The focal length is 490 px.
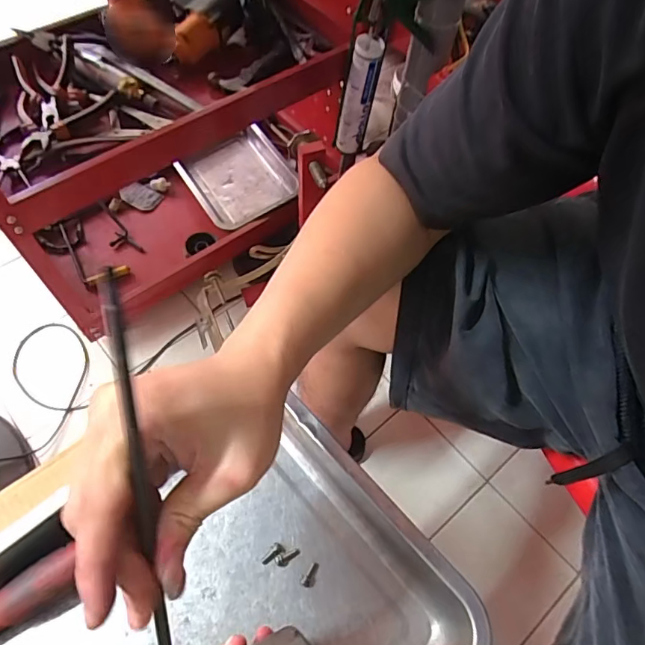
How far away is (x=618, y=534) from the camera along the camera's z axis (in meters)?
0.407

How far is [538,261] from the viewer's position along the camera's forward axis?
445 millimetres

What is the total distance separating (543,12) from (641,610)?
1.345 feet

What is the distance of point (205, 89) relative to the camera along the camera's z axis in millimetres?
835

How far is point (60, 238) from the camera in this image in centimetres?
100.0

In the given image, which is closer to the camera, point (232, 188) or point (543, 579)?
point (543, 579)

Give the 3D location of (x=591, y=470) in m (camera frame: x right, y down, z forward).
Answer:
(0.216, 0.119, 0.389)

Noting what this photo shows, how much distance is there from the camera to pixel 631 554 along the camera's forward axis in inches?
15.20

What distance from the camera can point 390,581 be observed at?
380mm

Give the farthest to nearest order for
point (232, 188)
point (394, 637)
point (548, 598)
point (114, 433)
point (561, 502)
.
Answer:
point (232, 188) > point (561, 502) > point (548, 598) > point (394, 637) > point (114, 433)

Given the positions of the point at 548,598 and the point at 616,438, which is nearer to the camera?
the point at 616,438

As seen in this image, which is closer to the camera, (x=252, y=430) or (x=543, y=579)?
(x=252, y=430)

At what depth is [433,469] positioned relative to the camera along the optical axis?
888 mm

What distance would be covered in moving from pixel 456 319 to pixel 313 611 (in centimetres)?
26.2

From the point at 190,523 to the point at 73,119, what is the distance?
0.718m

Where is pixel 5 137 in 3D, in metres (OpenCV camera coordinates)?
(-0.486, -0.283, 0.753)

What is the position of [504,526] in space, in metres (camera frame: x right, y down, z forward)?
(0.317, 0.356, 0.841)

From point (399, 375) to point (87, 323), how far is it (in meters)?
0.629

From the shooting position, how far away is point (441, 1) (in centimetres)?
79.0

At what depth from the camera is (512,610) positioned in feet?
2.525

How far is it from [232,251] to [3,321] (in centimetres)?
65.1

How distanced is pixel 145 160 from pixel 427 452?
2.267 ft

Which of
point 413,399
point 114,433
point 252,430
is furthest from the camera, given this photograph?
point 413,399
